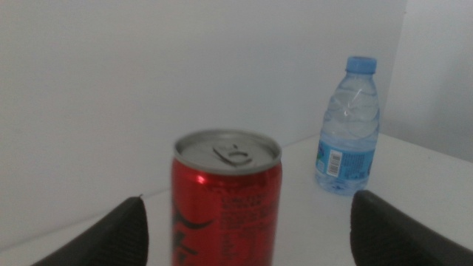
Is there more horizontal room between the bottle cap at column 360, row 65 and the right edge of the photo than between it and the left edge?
no
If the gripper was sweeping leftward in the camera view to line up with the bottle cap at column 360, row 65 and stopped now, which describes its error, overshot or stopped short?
overshot
